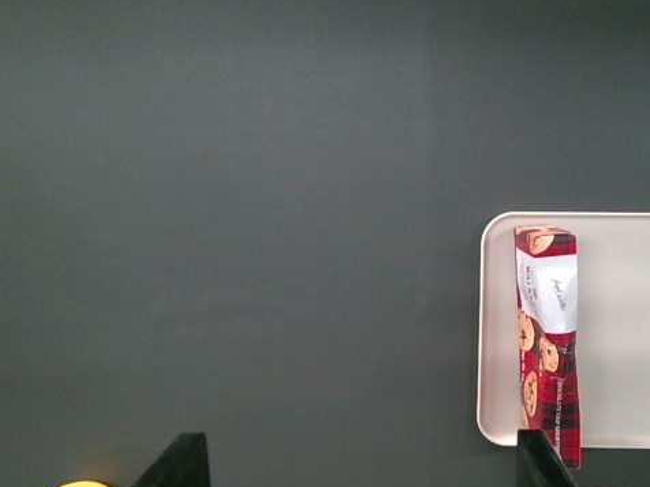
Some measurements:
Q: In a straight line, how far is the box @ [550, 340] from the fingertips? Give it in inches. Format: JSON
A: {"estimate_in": 14.4}
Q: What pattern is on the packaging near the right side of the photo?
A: It has a red and black plaid pattern with pictures of cookies and a white label.
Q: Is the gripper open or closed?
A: The gripper is open, with its two fingers spread far apart.
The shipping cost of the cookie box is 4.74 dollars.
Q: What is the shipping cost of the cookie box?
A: The shipping cost of the cookie box is 4.74 dollars.
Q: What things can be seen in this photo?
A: A red cookie box, a pale tray, two dark gripper fingers and part of a yellow object are visible on a dark grey surface.
